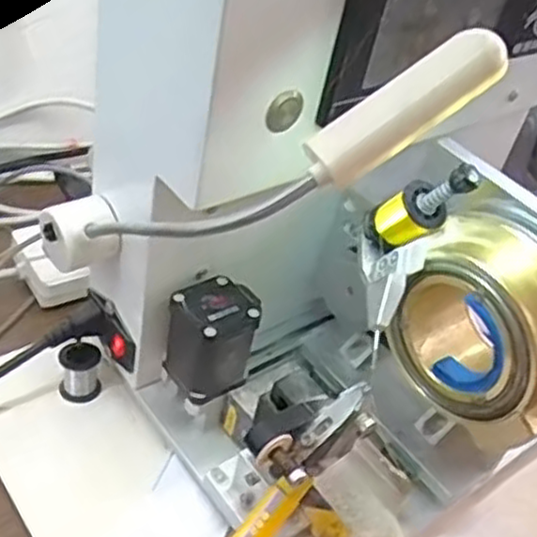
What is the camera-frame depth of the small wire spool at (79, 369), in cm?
48.5
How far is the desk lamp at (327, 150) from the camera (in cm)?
33.9
